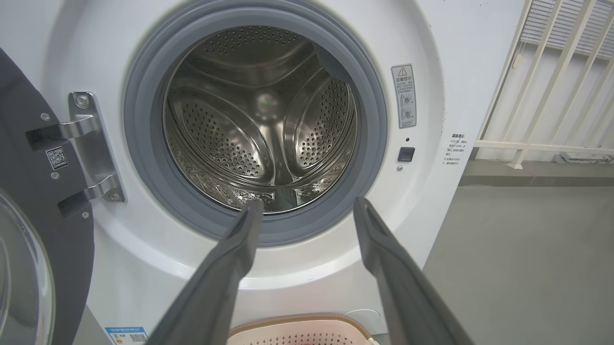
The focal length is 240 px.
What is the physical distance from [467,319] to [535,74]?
1.603 meters

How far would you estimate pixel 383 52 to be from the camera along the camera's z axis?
0.284 m

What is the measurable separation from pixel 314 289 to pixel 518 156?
187.7 cm

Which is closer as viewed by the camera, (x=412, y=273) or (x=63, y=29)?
(x=412, y=273)

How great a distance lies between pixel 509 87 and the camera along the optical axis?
1.489 m

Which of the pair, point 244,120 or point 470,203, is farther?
point 470,203

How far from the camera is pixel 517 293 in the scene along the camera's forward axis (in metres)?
0.729

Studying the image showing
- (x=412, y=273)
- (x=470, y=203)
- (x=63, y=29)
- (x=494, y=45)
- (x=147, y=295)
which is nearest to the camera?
(x=412, y=273)

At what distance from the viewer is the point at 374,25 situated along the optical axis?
0.876 feet

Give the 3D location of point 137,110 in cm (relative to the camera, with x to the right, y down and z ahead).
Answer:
(-20.3, -9.0, 27.1)

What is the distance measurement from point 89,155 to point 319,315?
0.456 metres

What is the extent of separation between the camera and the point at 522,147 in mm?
1543

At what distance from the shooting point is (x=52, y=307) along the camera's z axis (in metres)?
0.228

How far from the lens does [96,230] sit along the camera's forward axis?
0.316 m

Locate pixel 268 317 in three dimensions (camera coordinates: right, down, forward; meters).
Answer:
(-0.079, 0.256, 0.456)

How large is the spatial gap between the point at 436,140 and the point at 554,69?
1.774 meters

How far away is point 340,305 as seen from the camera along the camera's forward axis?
476mm
